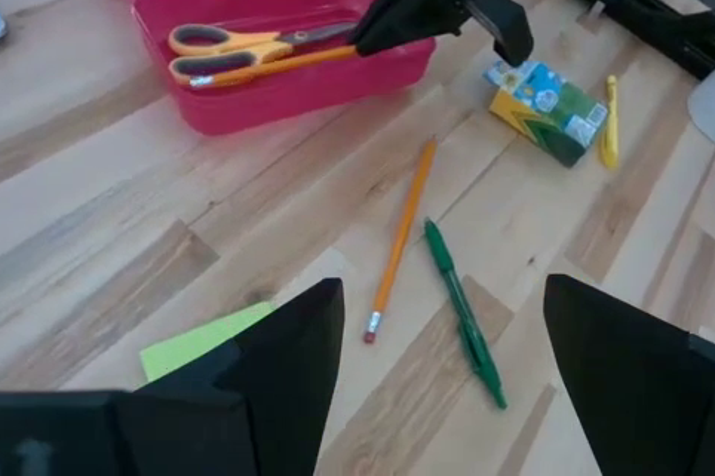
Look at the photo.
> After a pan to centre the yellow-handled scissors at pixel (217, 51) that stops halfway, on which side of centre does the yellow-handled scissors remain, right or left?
left
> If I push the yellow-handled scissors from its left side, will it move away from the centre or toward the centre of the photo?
toward the centre
